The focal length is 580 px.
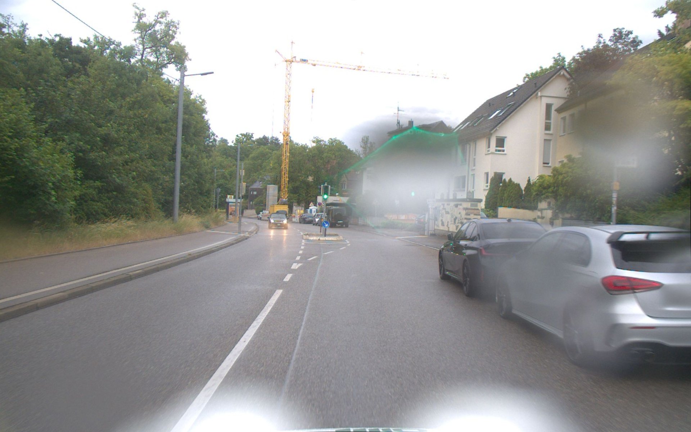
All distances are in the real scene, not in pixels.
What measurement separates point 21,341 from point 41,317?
5.54 feet

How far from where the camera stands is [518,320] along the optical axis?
8.46m

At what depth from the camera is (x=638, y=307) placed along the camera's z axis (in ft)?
16.9

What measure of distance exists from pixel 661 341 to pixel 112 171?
2381 cm

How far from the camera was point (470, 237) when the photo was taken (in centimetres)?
1046

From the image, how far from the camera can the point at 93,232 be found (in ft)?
64.1

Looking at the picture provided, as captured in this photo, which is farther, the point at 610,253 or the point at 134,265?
the point at 134,265

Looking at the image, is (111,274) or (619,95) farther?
(619,95)

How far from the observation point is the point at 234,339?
23.0 feet

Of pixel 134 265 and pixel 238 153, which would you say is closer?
pixel 134 265

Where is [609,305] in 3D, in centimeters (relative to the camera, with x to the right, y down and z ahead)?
(251, 86, 564)

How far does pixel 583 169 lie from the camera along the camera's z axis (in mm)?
16323

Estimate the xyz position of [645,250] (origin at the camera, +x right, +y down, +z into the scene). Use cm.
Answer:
(287, 35, 568)

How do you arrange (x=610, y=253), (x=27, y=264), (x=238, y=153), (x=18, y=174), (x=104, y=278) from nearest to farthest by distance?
(x=610, y=253)
(x=104, y=278)
(x=27, y=264)
(x=18, y=174)
(x=238, y=153)

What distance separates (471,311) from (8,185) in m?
14.2

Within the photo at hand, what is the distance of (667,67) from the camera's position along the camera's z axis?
12.9 meters

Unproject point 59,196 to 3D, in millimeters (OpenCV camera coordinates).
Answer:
(-8981, -480, 17881)

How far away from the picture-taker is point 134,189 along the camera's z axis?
28.6 m

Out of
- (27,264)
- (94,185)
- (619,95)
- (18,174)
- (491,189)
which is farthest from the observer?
(491,189)

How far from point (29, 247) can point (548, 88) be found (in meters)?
41.8

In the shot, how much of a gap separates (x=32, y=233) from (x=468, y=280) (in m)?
13.3

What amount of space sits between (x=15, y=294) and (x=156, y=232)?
1593cm

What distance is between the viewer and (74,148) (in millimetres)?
22585
